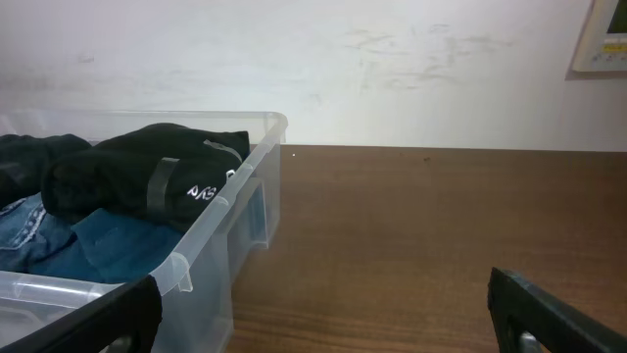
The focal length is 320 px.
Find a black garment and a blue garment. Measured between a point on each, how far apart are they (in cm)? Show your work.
Black garment: at (99, 177), depth ≈ 23.2 cm
Blue garment: at (35, 233), depth ≈ 24.1 cm
Difference in the image plane ≈ 6.9 cm
Depth difference = 24.1 − 23.2 = 0.9 cm
Total distance = √(difference in the image plane² + depth difference²) = √(6.9² + 0.9²) = 7.0 cm
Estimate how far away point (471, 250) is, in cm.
36.2
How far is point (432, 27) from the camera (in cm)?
52.4
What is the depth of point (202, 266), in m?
0.210
